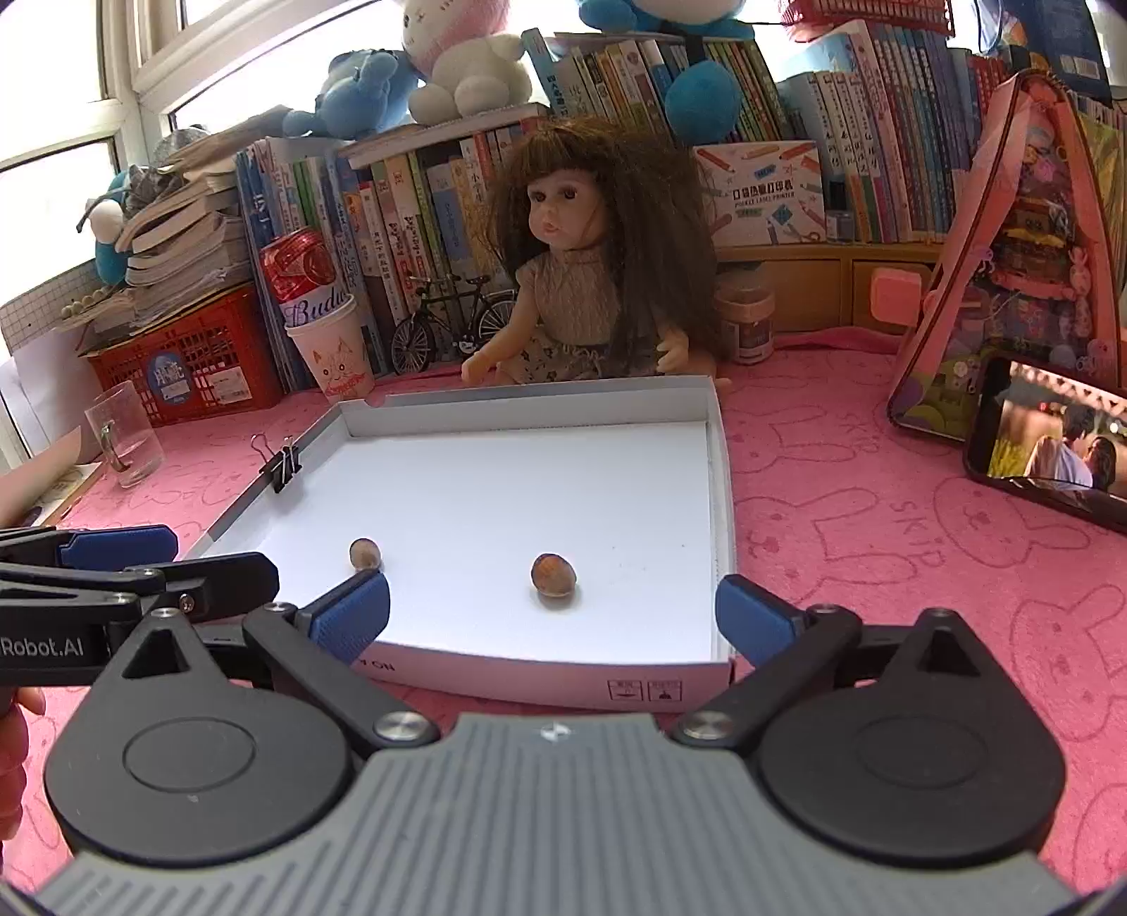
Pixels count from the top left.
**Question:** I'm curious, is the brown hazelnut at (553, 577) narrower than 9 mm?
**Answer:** No.

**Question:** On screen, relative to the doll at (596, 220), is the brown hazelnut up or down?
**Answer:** down

